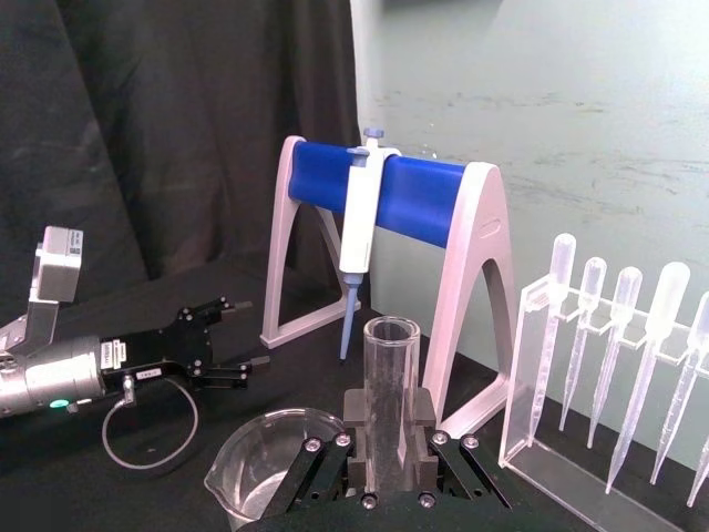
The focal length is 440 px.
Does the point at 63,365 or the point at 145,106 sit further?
the point at 145,106

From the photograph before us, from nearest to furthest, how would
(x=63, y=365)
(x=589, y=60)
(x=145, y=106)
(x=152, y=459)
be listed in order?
(x=63, y=365)
(x=152, y=459)
(x=589, y=60)
(x=145, y=106)

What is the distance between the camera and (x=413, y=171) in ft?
1.298

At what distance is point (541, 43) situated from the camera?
0.646 m

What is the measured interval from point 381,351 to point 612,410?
80.0cm

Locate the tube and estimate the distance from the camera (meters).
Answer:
(390, 367), 0.137 meters

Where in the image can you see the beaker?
[271,459]

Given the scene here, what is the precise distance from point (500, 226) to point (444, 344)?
111 millimetres

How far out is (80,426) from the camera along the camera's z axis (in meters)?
0.487

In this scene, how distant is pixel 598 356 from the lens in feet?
2.489

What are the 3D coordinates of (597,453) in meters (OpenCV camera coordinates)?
(0.232, 0.178, 0.411)

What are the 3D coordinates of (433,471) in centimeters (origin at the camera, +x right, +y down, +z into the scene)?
(2.5, 6.4, 13.5)

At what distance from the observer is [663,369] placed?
68.0 centimetres

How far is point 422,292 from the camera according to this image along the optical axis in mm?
1038

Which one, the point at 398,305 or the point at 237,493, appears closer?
the point at 237,493

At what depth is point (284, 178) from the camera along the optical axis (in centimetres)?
54.7

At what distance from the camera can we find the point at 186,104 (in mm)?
770

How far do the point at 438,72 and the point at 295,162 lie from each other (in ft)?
1.347

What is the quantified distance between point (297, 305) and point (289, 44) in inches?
19.42
